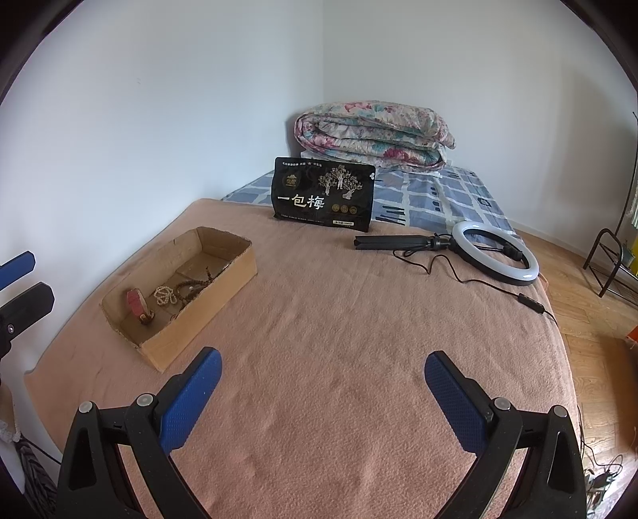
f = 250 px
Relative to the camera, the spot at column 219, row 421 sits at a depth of 23.2 cm.
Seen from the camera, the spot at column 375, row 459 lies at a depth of 20.2 cm.
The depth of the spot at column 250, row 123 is 80.0 cm.
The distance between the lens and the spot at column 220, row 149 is 71.3 cm.
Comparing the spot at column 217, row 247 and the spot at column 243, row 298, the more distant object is the spot at column 217, row 247.
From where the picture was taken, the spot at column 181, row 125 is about 52.4 cm away.
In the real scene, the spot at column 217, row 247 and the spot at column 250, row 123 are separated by 64.5 cm, point to point.
